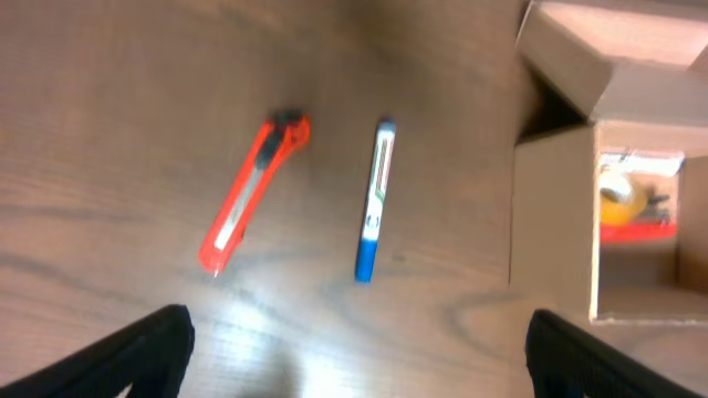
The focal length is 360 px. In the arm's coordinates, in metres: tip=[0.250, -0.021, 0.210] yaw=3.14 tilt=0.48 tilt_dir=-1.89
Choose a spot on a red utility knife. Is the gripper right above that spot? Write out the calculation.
Red utility knife: at (283, 134)
Where the gripper would land: (314, 238)
Gap right in the picture ~ -0.027 m
Gap up in the picture ~ 0.088 m
Picture right, in the arm's axes = (cos(yaw), sin(yaw)) = (cos(3.14), sin(3.14)) = (-1.000, 0.002)
Picture up, in the arm's axes = (-sin(yaw), cos(yaw)) = (-0.002, -1.000)
Move = gap right * picture right + gap up * picture up = -0.027 * (-1.000, 0.002) + 0.088 * (-0.002, -1.000) = (0.027, -0.088) m
New position = tip + move = (0.250, -0.021) + (0.027, -0.088) = (0.277, -0.109) m
Length of the move = sqrt(0.027**2 + (-0.088)**2) = 0.092 m
Lined up (within 0.02 m)? 0.092 >= 0.02, so no
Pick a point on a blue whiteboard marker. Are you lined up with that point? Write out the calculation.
Blue whiteboard marker: at (387, 127)
Where the gripper would land: (314, 238)
Gap right in the picture ~ 0.062 m
Gap up in the picture ~ 0.097 m
Picture right, in the arm's axes = (cos(yaw), sin(yaw)) = (cos(3.14), sin(3.14)) = (-1.000, 0.002)
Picture up, in the arm's axes = (-sin(yaw), cos(yaw)) = (-0.002, -1.000)
Move = gap right * picture right + gap up * picture up = 0.062 * (-1.000, 0.002) + 0.097 * (-0.002, -1.000) = (-0.062, -0.097) m
New position = tip + move = (0.250, -0.021) + (-0.062, -0.097) = (0.188, -0.118) m
Length of the move = sqrt((-0.062)**2 + (-0.097)**2) = 0.115 m
Lined up (within 0.02 m)? 0.115 >= 0.02, so no
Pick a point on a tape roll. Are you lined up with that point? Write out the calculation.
Tape roll: at (623, 194)
Where the gripper would land: (314, 238)
Gap right in the picture ~ 0.283 m
Gap up in the picture ~ 0.042 m
Picture right, in the arm's axes = (cos(yaw), sin(yaw)) = (cos(3.14), sin(3.14)) = (-1.000, 0.002)
Picture up, in the arm's axes = (-sin(yaw), cos(yaw)) = (-0.002, -1.000)
Move = gap right * picture right + gap up * picture up = 0.283 * (-1.000, 0.002) + 0.042 * (-0.002, -1.000) = (-0.283, -0.041) m
New position = tip + move = (0.250, -0.021) + (-0.283, -0.041) = (-0.033, -0.062) m
Length of the move = sqrt((-0.283)**2 + (-0.041)**2) = 0.286 m
Lined up (within 0.02 m)? 0.286 >= 0.02, so no
